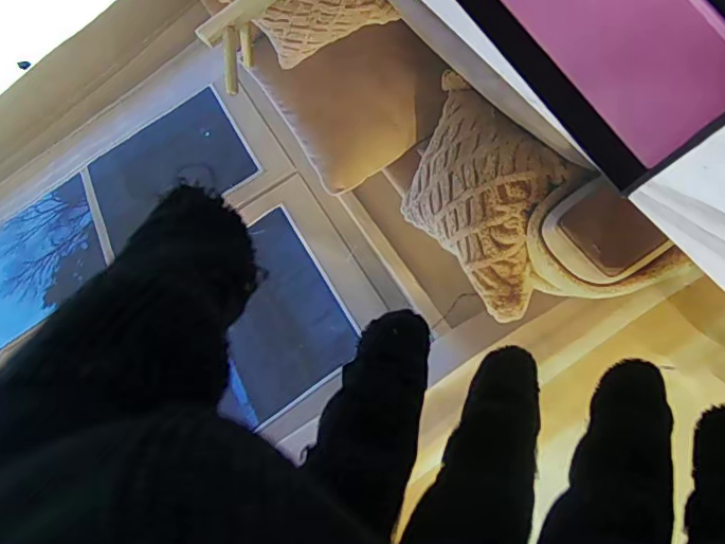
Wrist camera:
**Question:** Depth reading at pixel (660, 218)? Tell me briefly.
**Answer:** 0.414m, roughly.

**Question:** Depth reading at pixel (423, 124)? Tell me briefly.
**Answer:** 0.677m, roughly.

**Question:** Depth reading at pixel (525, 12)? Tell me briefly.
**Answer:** 0.230m, roughly.

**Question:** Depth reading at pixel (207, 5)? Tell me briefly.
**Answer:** 0.911m, roughly.

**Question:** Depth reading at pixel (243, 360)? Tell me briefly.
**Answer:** 0.633m, roughly.

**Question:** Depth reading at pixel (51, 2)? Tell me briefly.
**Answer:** 3.142m, roughly.

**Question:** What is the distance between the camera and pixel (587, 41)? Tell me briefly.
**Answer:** The depth is 0.223m.

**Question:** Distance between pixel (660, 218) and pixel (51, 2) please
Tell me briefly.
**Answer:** About 3.562m.

